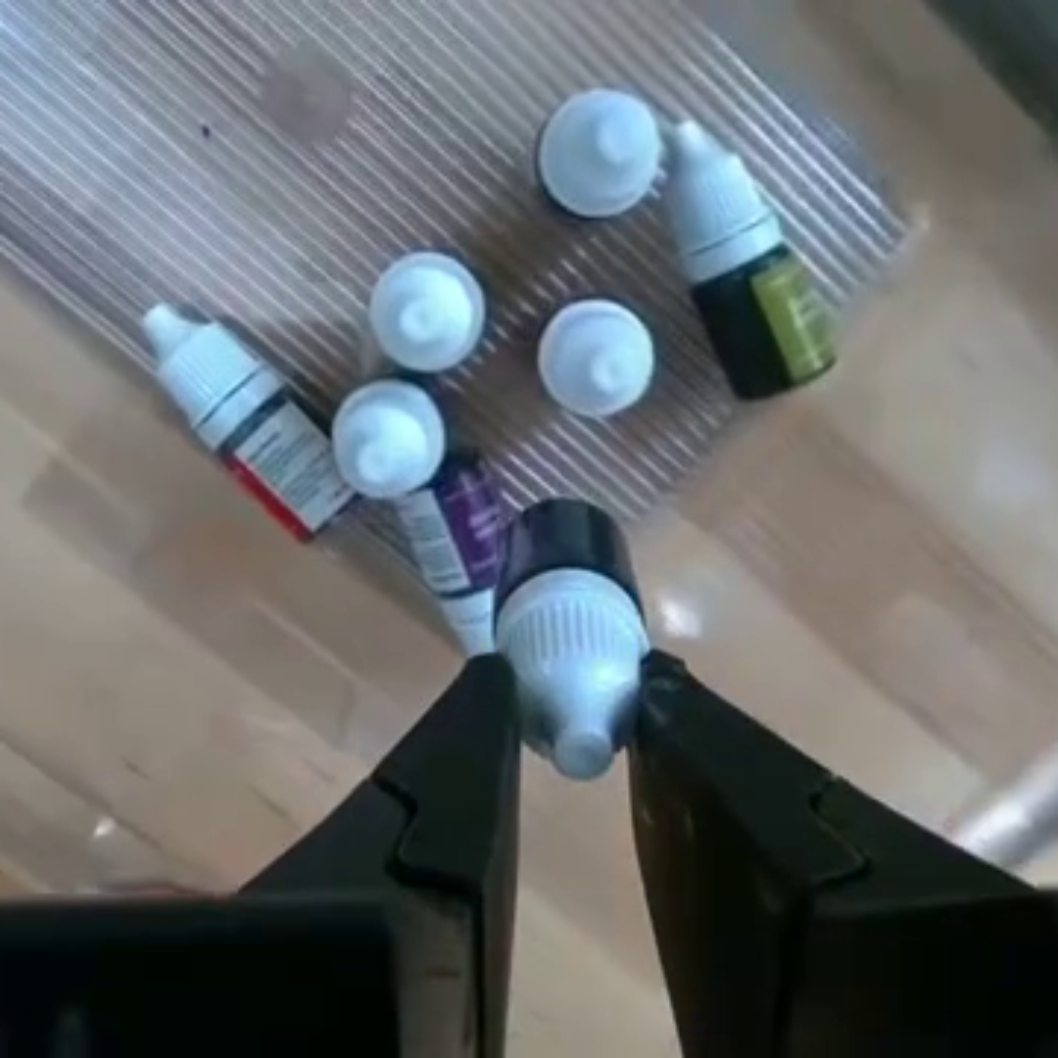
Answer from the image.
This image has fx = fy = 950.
Looking at a see-through print of this image from the printed side, is the pale round cap at <601, 142> to the right or left of the small bottle at <254, 427>? Answer: Right
Tapping the small bottle at <254, 427> on its right edge sends it which way, toward the centre or away from the centre of the image? Answer: Away from the centre
Suppose a light puff of air blows the tiny bottle at <430, 298> slightly toward the camera's right. Do the tiny bottle at <430, 298> and the pale round cap at <601, 142> end up closer together or further apart? Answer: Closer together
